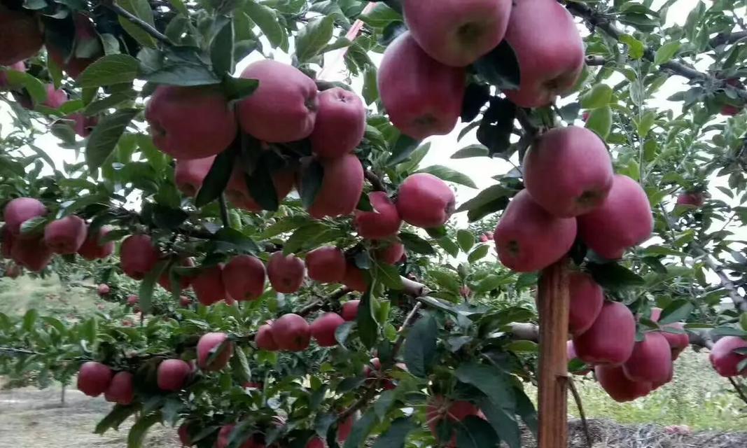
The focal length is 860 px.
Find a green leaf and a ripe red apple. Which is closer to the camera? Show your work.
Green leaf: pixel (421, 346), depth: about 97.1 cm
Ripe red apple: pixel (419, 89), depth: about 68.5 cm
Depths: 68.5 < 97.1
Closer to the camera: ripe red apple
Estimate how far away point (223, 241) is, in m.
1.068
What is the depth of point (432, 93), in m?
0.689
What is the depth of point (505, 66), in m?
0.670
